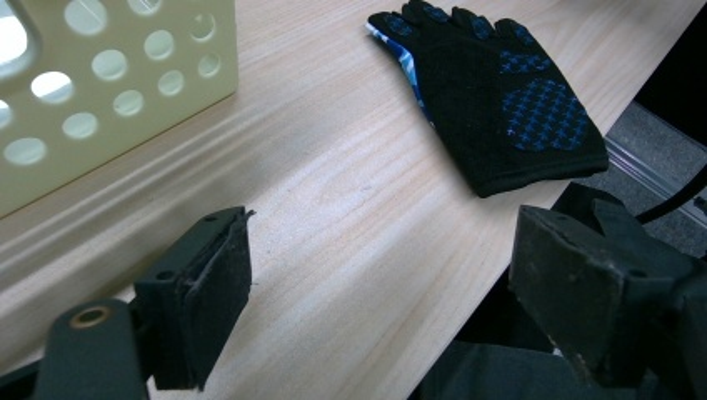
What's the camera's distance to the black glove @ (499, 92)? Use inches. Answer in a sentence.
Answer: The depth of the black glove @ (499, 92) is 6.6 in.
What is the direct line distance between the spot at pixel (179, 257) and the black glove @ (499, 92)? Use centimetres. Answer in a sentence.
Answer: The segment joining the spot at pixel (179, 257) and the black glove @ (499, 92) has a length of 15.3 cm.
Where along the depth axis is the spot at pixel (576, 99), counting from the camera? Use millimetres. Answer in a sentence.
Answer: In this image, the depth of the spot at pixel (576, 99) is roughly 171 mm.
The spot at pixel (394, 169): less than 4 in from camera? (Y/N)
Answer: N
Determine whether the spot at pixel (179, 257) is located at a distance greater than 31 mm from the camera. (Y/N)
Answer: Y
